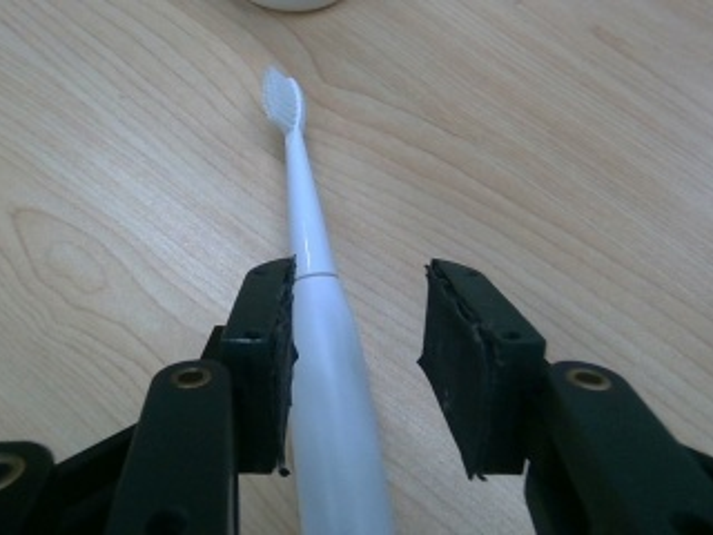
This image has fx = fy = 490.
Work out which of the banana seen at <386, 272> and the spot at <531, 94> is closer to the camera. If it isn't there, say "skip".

skip

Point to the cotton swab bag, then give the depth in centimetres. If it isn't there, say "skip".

skip

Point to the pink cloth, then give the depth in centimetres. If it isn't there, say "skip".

skip

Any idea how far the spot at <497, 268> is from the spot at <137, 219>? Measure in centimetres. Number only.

13.0

